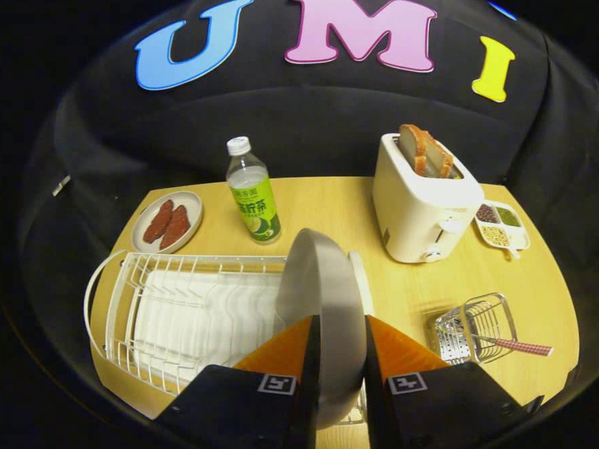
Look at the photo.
The distance from the camera to the table at (405, 290) comes out to 29 centimetres.
The distance from the camera to the bottle at (253, 193) comes out to 29 centimetres.
The distance from the camera to the point at (407, 345) comes out to 9 centimetres.
The distance from the camera to the toaster at (421, 210) comes out to 23 centimetres.
The distance from the camera to the basket at (478, 329) comes out to 21 centimetres.
The distance from the camera to the dish rack at (175, 311) comes out to 30 centimetres.
